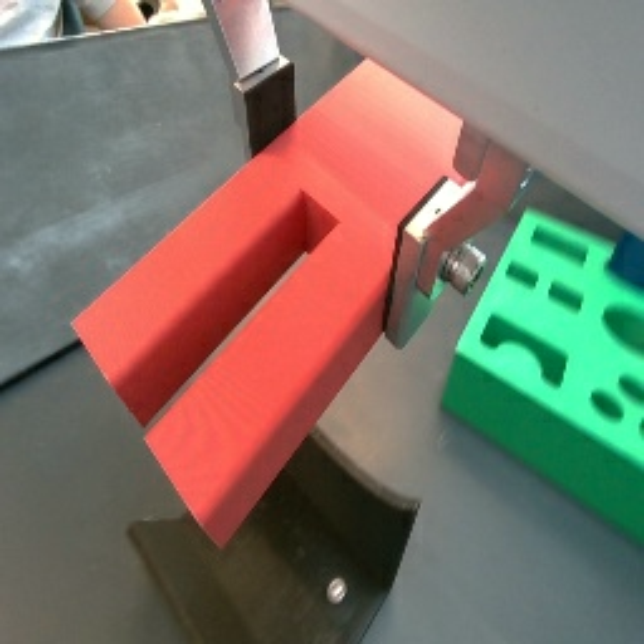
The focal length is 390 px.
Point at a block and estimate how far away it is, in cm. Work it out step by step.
Location: (549, 363)
Edge pixels: (536, 469), (630, 287)
Apparent size = √((630 - 536)² + (469 - 287)²) = 205 px
Actual size ≈ 18.1 cm
Depth = focal length × actual size / apparent size = 390 × 18.1 / 205 = 34.4 cm
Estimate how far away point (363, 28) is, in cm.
8.2
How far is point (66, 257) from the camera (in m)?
0.35
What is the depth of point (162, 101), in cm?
42.3
